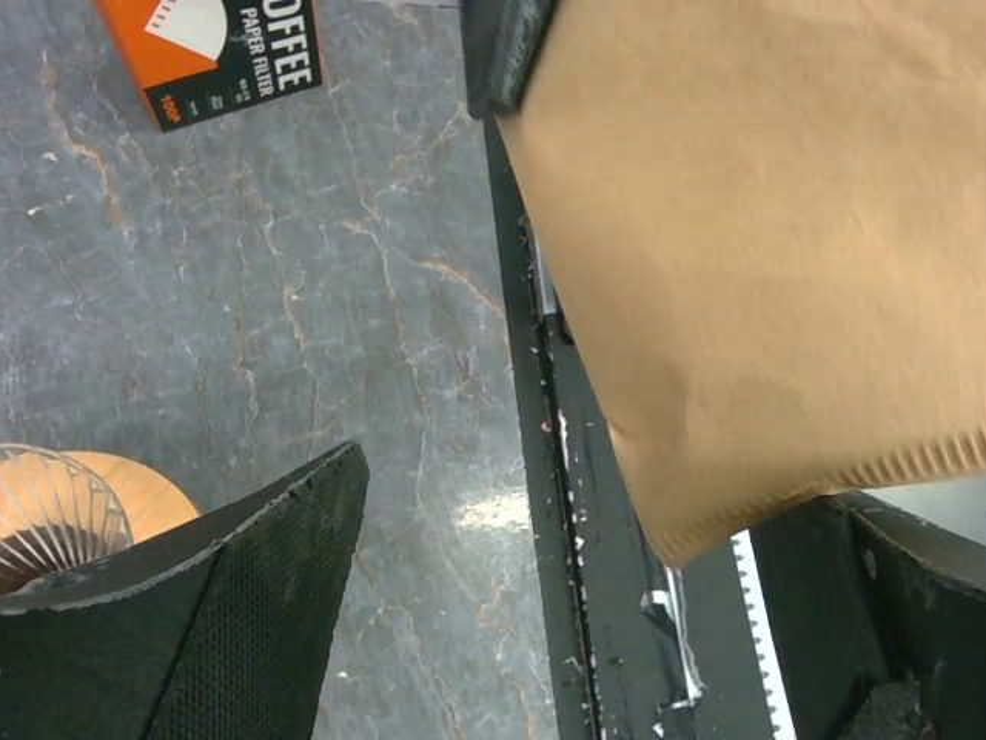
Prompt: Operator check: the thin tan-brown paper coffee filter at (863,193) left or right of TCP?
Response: right

